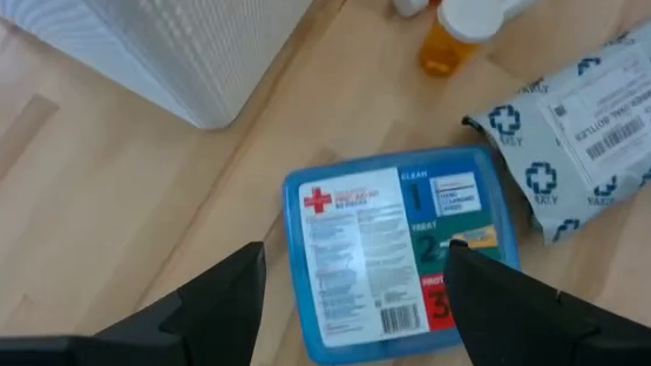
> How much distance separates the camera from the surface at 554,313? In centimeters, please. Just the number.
6.5
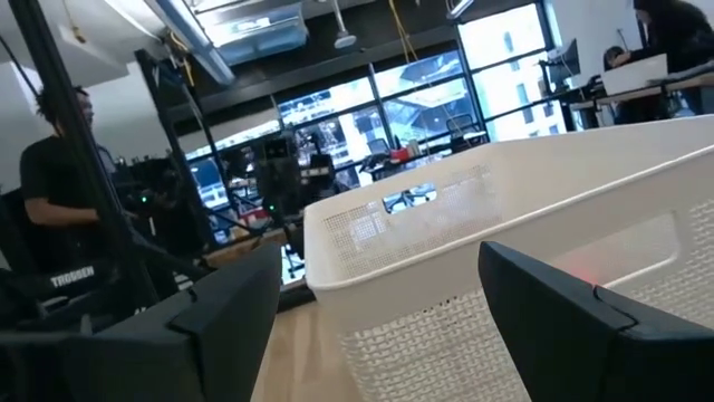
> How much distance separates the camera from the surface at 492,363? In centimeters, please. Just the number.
18.2
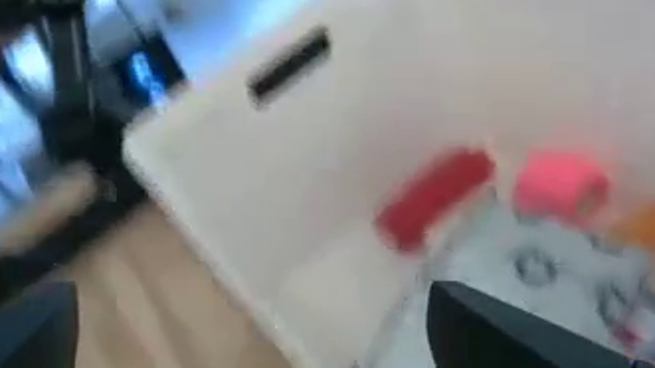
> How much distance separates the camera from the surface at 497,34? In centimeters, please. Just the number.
53.9
